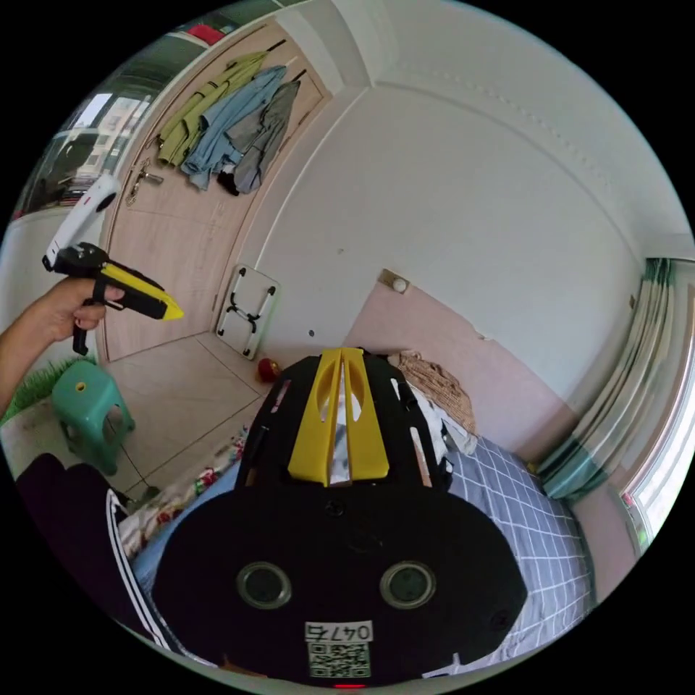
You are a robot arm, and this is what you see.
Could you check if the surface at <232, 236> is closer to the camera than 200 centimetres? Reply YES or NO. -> YES
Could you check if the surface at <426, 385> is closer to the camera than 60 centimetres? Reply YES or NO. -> NO
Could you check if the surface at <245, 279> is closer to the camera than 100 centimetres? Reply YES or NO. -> NO
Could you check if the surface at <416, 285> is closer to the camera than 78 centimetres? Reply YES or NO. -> NO
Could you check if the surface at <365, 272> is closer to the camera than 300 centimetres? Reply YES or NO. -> YES
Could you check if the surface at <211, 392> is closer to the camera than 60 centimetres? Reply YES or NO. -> NO
